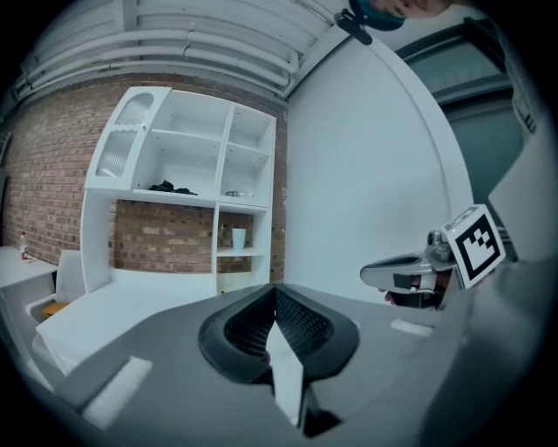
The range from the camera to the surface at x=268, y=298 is 0.096 m.
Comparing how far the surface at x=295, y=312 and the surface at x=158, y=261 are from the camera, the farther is the surface at x=158, y=261.
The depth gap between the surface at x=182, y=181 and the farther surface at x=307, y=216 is 0.242 m.
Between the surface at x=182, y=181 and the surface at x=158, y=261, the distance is 0.542 m.
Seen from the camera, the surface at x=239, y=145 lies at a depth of 0.653 m.
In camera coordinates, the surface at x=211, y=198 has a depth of 0.578 m.
